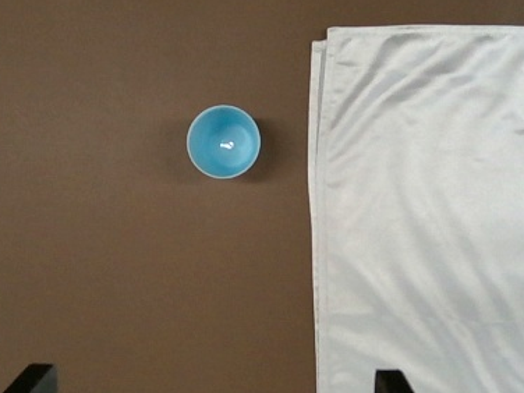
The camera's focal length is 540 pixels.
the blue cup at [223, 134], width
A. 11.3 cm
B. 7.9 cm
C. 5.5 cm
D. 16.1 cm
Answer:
B
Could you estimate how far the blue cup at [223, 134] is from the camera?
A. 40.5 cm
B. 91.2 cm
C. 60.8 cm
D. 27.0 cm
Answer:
C
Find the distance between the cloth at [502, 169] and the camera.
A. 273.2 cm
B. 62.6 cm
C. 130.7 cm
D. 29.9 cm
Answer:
B
